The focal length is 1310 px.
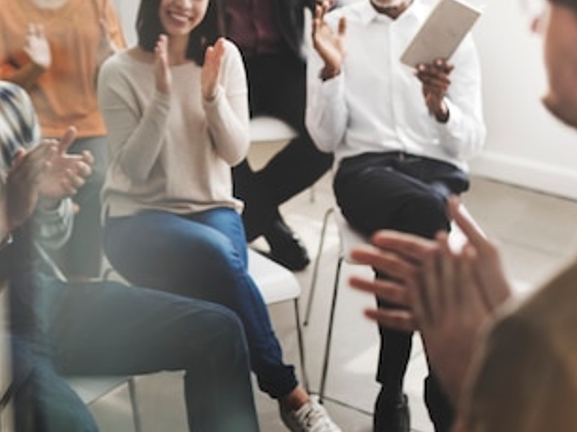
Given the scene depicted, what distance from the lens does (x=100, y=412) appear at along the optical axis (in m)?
2.27

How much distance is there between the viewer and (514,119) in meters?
1.98

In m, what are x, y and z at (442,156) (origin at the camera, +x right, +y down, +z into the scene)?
(0.24, -0.09, 2.08)

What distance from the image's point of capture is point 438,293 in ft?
4.60

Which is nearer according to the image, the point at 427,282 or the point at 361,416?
the point at 427,282

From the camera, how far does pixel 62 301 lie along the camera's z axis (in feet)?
7.28

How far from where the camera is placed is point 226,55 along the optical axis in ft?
6.95

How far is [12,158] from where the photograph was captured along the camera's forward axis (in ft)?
7.01

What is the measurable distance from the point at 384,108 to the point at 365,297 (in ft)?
0.98

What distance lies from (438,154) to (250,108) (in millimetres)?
317

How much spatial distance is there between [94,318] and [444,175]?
638 millimetres

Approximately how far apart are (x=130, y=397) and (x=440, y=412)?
0.56m

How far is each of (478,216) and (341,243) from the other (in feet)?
0.74

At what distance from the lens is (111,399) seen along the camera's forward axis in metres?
2.27

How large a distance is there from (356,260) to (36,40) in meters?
0.88

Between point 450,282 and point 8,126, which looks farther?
point 8,126

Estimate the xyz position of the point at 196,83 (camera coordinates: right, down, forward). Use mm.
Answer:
(-149, -214, 2114)

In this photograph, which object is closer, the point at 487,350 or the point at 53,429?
the point at 487,350

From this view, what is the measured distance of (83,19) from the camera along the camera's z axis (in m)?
2.10

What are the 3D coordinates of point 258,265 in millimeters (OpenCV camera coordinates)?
(-52, 86, 2271)

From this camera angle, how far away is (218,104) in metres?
2.12
